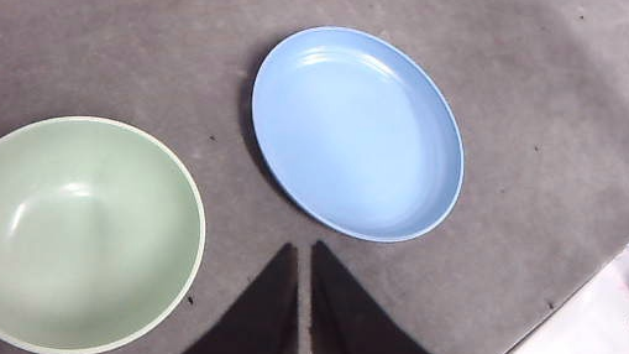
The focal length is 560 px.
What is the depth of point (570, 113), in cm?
63.8
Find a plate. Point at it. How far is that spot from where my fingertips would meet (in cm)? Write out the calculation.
Where the fingertips would meet: at (310, 259), depth ~ 12.3 cm
Plate: at (357, 131), depth ~ 49.2 cm
Forward = object depth - fingertip depth = 49.2 - 12.3 = 36.9 cm
Right of the fingertips ~ 4.5 cm
Down from the fingertips ~ -2.3 cm
Distance = sqrt(forward**2 + right**2 + down**2) = sqrt(36.9**2 + 4.5**2 + (-2.3)**2) = 37.2 cm
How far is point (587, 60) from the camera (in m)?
0.70
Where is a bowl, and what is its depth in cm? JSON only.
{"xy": [72, 232], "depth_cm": 36.2}
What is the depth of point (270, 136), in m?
0.45
